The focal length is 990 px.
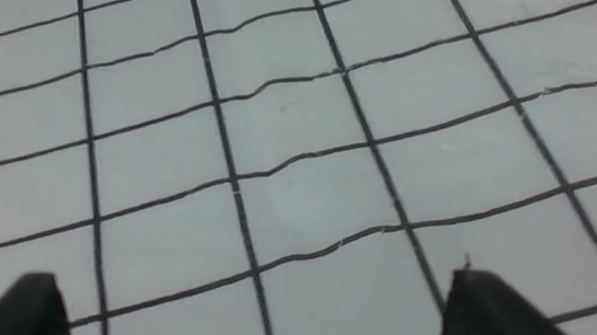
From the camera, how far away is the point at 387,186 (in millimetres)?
315

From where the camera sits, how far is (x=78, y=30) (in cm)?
40.2

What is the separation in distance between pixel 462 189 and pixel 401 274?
36 mm

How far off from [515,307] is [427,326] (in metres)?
0.174

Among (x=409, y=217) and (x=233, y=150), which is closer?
(x=409, y=217)

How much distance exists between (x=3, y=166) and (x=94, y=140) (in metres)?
0.034

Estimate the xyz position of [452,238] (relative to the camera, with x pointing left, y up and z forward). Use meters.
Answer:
(-0.045, -0.021, 0.298)

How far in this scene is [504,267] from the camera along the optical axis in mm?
287

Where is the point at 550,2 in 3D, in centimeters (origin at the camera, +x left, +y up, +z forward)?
(-9.1, 6.0, 36.3)

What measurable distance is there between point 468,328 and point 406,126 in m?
0.227

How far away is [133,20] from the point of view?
0.400 m

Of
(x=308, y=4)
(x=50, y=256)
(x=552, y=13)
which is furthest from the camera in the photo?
(x=308, y=4)

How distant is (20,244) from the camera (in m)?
0.326

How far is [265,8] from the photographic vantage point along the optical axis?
0.389m

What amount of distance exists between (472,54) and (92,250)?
0.484 feet

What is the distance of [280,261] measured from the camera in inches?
11.91

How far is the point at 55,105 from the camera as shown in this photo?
37.2 centimetres

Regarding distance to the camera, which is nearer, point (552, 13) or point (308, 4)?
point (552, 13)

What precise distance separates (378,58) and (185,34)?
80mm

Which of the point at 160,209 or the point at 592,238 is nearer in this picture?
the point at 592,238

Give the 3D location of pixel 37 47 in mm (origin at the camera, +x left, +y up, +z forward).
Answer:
(107, 49, 399)

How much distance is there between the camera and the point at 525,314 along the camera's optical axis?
106mm

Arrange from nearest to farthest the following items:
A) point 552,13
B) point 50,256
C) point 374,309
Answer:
point 374,309, point 50,256, point 552,13
